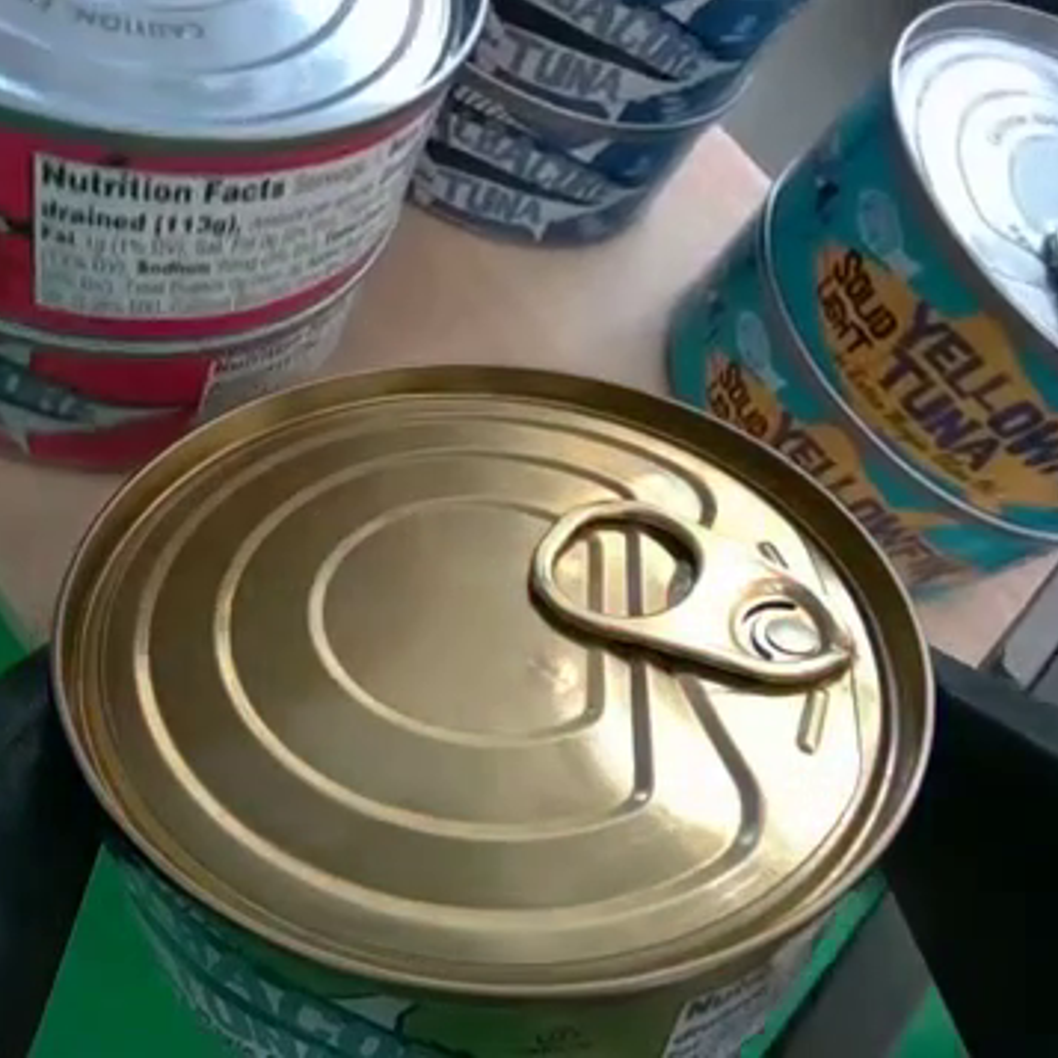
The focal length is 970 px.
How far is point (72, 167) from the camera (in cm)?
9.4
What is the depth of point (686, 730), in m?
0.085
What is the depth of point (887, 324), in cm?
14.0
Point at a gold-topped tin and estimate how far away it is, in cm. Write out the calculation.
Position in the image: (496, 659)
Endpoints: (57, 712), (932, 712)
Size in pixels = 932 - 57 = 875 px
Actual size: about 7.7 cm
Distance from the camera = focal length * actual size / size in pixels = 970 * 7.7 / 875 = 8.5 cm
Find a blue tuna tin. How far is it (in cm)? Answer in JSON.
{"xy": [1003, 288], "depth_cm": 12.6}
